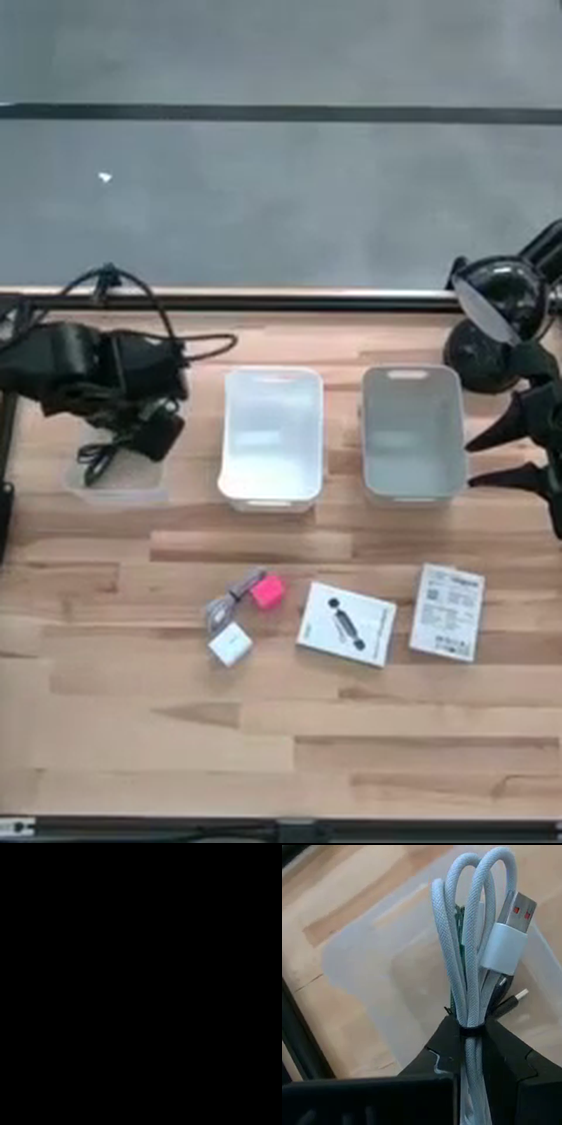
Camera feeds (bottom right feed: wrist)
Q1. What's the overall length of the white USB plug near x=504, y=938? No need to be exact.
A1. 0.03 meters

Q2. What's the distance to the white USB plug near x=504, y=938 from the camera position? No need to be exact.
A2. 0.10 meters

